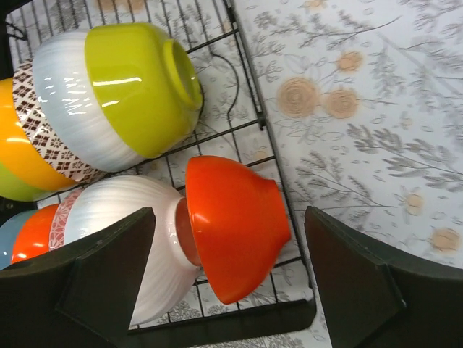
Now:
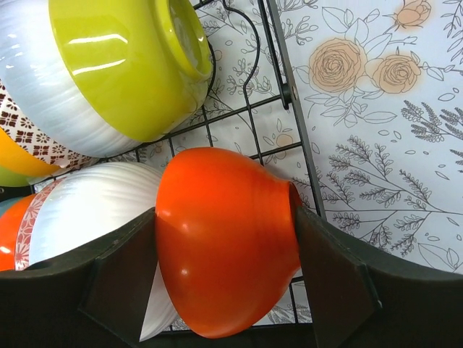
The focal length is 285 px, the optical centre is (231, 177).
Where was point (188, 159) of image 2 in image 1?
[191, 167]
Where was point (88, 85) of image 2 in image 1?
[112, 114]
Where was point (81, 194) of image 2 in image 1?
[105, 197]
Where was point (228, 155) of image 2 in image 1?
[220, 164]
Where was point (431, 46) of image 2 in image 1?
[364, 85]
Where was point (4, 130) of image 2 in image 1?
[36, 149]
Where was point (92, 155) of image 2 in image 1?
[105, 169]
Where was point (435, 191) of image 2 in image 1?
[375, 191]
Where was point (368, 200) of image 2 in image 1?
[327, 200]
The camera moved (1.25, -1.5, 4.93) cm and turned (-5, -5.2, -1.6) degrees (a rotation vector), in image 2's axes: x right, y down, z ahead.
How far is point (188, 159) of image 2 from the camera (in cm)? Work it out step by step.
In image 1: (191, 167)
Lens distortion: small
With the camera's turn undone = (191, 167) rotated by (5, 5.2, 1.6) degrees = (218, 141)
Parallax in x = 218 − 188 = 30 px
Pixels from centre = 218 − 231 = -13 px
Depth = (focal length × move right − pixels from centre × move ahead) / parallax = (285 × 1.25 − (-13) × 4.93) / 30 = (356.25 − (-64.09)) / 30 = 420.34 / 30 = 14.0 cm
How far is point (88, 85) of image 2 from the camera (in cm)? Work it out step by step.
In image 1: (112, 114)
Lens distortion: small
With the camera's turn undone = (112, 114) rotated by (5, 5.2, 1.6) degrees = (141, 87)
Parallax in x = 141 − 88 = 53 px
Pixels from centre = 141 − 231 = -90 px
Depth = (focal length × move right − pixels from centre × move ahead) / parallax = (285 × 1.25 − (-90) × 4.93) / 53 = (356.25 − (-443.7)) / 53 = 799.95 / 53 = 15.1 cm
